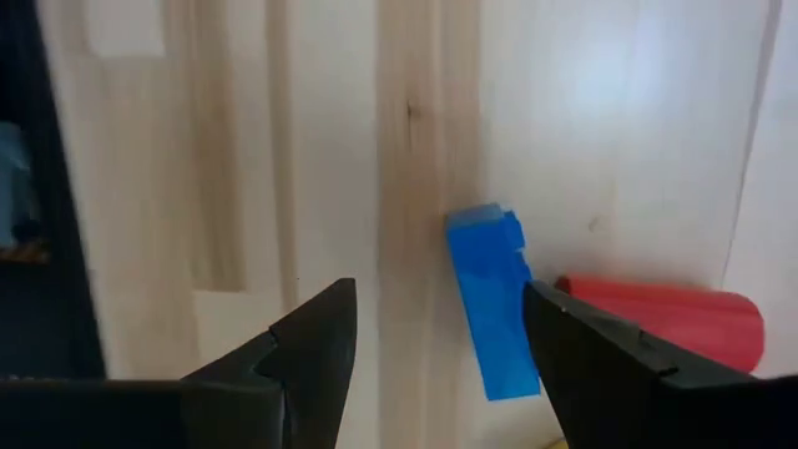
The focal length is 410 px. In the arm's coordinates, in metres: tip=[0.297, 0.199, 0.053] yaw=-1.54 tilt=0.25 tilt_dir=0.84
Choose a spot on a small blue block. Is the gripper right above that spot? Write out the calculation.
Small blue block: pixel (483, 228)
Where the gripper would land: (452, 264)
Gap right in the image ~ 0.010 m
Gap up in the image ~ 0.014 m
Image right, in the arm's axes = (cos(yaw), sin(yaw)) = (cos(-1.54), sin(-1.54)) = (0.031, -1.000)
Image up, in the arm's axes = (-sin(yaw), cos(yaw)) = (1.000, 0.031)
Move = gap right * image right + gap up * image up = 0.010 * (0.031, -1.000) + 0.014 * (1.000, 0.031) = (0.014, -0.010) m
Target = tip + move = (0.297, 0.199) + (0.014, -0.010) = (0.311, 0.189) m
Distance to move = sqrt(0.014**2 + (-0.010)**2) = 0.017 m
Lined up (within 0.02 m)? 0.017 < 0.02, so yes
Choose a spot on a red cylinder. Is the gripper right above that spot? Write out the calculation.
Red cylinder: pixel (707, 319)
Where the gripper would land: (452, 264)
Gap right in the image ~ 0.085 m
Gap up in the image ~ -0.017 m
Image right, in the arm's axes = (cos(yaw), sin(yaw)) = (cos(-1.54), sin(-1.54)) = (0.031, -1.000)
Image up, in the arm's axes = (-sin(yaw), cos(yaw)) = (1.000, 0.031)
Move = gap right * image right + gap up * image up = 0.085 * (0.031, -1.000) + (-0.017) * (1.000, 0.031) = (-0.014, -0.086) m
Target = tip + move = (0.297, 0.199) + (-0.014, -0.086) = (0.283, 0.113) m
Distance to move = sqrt((-0.014)**2 + (-0.086)**2) = 0.087 m
Lined up (within 0.02 m)? 0.087 >= 0.02, so no
